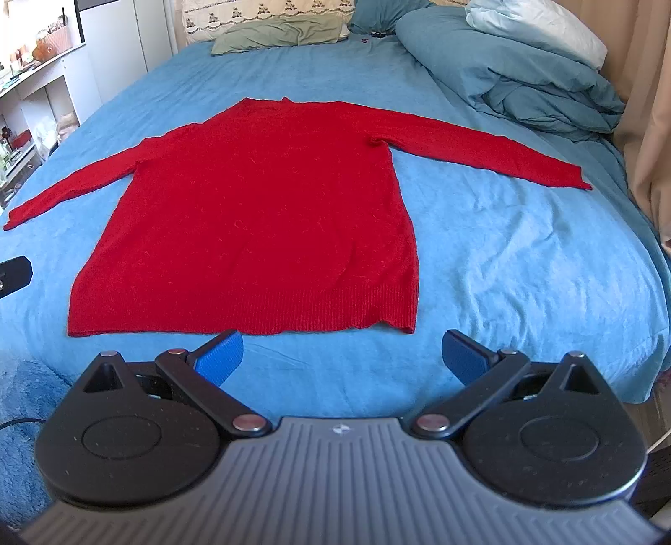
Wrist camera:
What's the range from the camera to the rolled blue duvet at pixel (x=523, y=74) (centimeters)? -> 55.3 centimeters
